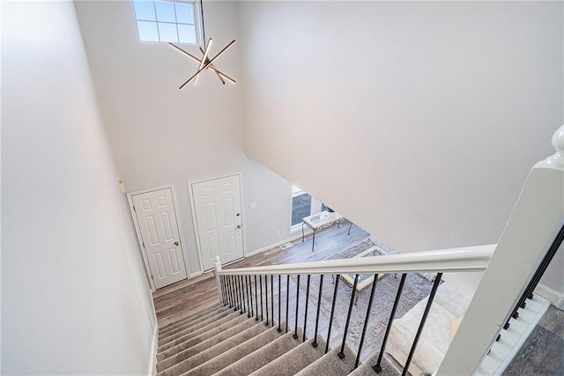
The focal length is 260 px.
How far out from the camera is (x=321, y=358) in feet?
4.74

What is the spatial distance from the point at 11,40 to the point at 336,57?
2.20m

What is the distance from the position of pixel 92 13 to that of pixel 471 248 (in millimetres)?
4119

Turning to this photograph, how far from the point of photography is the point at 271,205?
5434 mm

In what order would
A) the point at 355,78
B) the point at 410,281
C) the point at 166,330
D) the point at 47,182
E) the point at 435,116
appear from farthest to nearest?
the point at 410,281, the point at 166,330, the point at 355,78, the point at 435,116, the point at 47,182

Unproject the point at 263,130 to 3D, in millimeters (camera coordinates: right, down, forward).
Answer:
(-271, -859, 3941)

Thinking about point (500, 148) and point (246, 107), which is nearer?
point (500, 148)

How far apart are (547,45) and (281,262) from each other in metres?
4.80

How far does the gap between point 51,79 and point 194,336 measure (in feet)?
8.42

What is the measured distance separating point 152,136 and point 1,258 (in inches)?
137

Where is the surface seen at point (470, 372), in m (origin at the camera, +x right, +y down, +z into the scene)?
(0.50, 0.49, 0.70)

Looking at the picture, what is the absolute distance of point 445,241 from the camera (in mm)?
1971

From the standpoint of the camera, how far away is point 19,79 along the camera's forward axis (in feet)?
3.16

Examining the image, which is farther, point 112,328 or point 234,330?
point 234,330

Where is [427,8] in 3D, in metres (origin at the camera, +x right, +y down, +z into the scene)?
(0.95, -1.17, 1.71)

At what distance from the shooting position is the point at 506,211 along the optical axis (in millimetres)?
1593

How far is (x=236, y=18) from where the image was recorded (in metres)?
3.81

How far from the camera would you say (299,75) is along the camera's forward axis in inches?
117

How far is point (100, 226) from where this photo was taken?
5.79ft

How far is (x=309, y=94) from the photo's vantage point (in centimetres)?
288

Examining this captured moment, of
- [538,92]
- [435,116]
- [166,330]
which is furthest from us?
[166,330]

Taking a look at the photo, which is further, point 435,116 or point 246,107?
point 246,107

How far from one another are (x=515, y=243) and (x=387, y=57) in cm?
188
